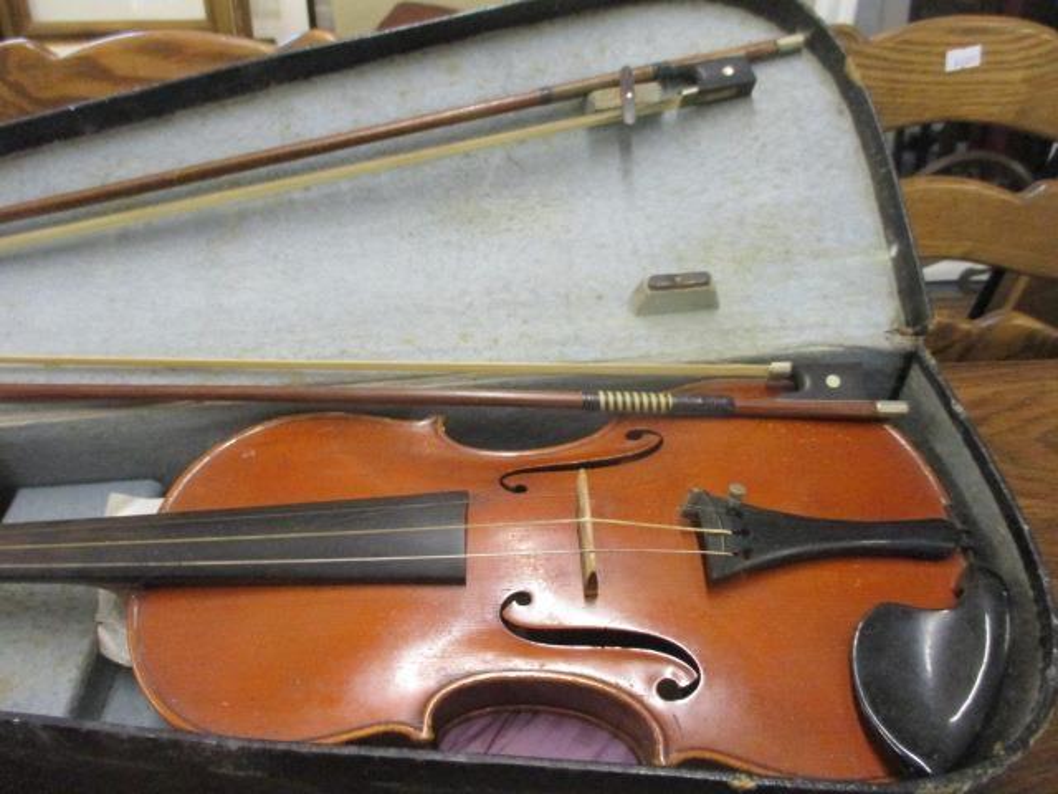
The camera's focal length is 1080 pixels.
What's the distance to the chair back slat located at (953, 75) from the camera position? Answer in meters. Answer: 0.677
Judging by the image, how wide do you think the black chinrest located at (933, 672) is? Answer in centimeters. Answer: 7.5
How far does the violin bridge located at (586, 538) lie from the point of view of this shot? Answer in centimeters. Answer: 44.1
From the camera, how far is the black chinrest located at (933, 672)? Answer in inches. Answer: 15.6
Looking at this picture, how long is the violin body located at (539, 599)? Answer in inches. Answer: 12.9
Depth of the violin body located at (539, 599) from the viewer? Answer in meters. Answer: 0.432
